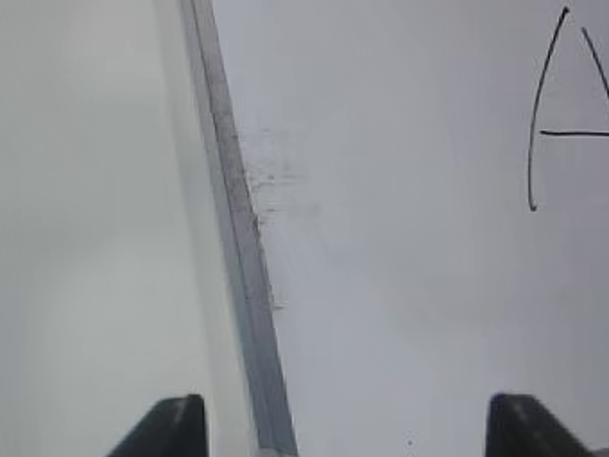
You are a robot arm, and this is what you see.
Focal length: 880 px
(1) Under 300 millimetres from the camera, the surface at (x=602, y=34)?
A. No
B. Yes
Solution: A.
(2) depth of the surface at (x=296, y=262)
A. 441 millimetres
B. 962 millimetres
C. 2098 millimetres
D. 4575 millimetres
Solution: A.
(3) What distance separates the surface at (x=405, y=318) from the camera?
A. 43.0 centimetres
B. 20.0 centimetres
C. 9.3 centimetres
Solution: A.
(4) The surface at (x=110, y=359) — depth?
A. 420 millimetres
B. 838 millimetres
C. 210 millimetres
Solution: A.
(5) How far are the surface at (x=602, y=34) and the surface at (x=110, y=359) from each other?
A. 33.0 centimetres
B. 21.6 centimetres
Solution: A.
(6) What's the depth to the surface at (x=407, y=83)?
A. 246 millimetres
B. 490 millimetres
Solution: B.
